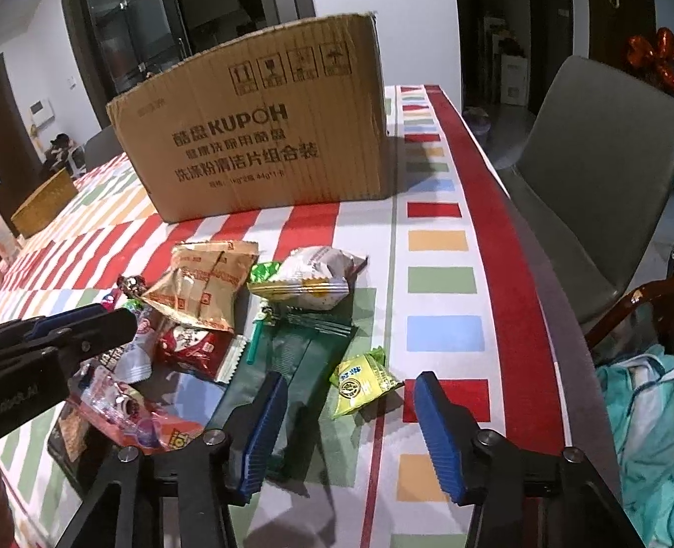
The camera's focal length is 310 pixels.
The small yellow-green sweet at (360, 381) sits 12.2 centimeters from the camera.
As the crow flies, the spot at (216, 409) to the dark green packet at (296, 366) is 4.7 centimeters.
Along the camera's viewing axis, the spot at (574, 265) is 45.7 centimeters out.
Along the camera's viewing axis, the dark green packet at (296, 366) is 14.4 centimeters out.
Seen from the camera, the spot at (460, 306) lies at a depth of 16.1 centimeters.
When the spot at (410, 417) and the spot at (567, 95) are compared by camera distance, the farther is the spot at (567, 95).
